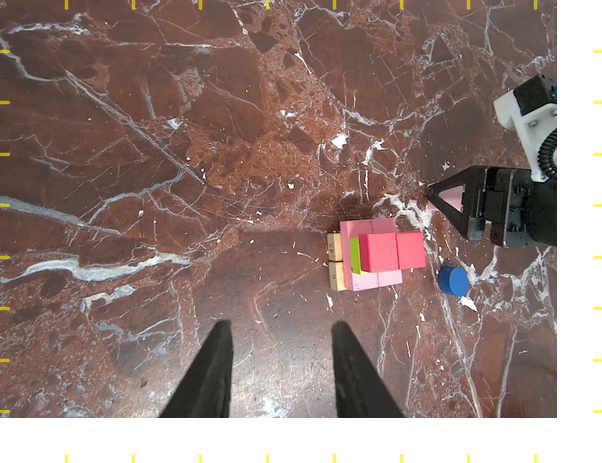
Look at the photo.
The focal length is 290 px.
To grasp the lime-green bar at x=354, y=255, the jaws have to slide right.
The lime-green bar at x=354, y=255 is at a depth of 27.0 cm.
